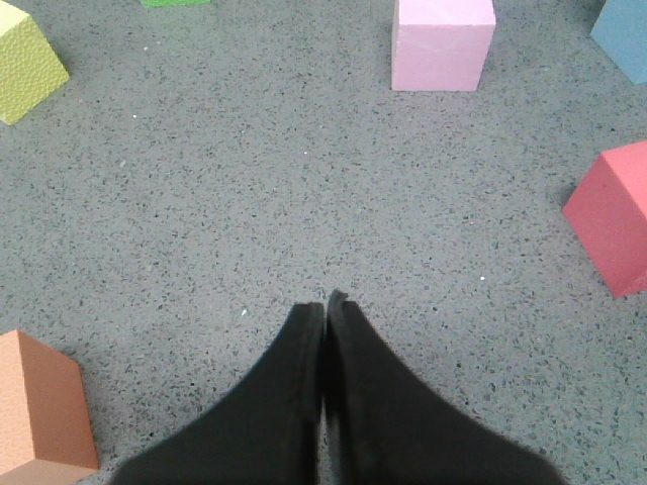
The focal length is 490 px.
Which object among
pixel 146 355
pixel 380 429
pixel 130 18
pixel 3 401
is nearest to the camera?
pixel 380 429

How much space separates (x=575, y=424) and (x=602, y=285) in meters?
0.083

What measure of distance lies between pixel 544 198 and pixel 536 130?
5.7cm

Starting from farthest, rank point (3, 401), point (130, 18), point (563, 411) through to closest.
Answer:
1. point (130, 18)
2. point (563, 411)
3. point (3, 401)

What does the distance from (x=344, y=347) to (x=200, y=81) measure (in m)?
0.341

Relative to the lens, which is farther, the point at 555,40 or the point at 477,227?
the point at 555,40

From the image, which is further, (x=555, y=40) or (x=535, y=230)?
(x=555, y=40)

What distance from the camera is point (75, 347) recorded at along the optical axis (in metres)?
0.286

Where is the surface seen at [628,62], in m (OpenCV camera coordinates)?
(0.223, -0.116, 0.366)

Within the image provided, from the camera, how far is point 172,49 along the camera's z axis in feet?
1.356

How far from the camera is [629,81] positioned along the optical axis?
1.213 ft

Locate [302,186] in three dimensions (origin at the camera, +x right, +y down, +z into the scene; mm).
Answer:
(-15, -23, 336)

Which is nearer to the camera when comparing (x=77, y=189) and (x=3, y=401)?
(x=3, y=401)

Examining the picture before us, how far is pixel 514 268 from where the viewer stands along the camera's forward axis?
0.298m

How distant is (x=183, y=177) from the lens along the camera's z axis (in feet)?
1.131

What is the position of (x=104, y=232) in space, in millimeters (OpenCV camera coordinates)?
(-143, 8, 325)

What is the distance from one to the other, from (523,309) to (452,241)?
56 millimetres

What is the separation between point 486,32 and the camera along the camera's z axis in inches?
12.82

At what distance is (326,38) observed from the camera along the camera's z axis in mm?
410

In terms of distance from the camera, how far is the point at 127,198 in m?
0.338

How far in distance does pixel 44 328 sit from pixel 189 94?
195 mm

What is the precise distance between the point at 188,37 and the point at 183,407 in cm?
29.8

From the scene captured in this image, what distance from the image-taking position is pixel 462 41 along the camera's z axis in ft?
1.094
